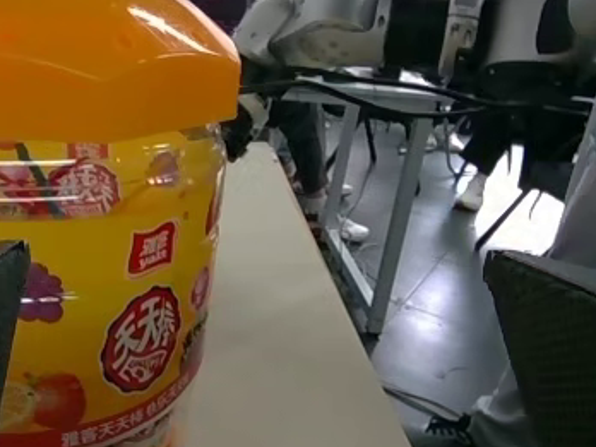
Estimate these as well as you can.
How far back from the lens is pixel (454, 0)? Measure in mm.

428 millimeters

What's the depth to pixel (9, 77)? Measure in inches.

6.1 inches

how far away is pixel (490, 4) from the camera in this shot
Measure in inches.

16.7 inches

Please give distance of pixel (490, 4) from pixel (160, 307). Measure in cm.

31.3 centimeters

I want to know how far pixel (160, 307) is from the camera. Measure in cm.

20.1 centimeters

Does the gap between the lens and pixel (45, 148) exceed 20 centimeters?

No

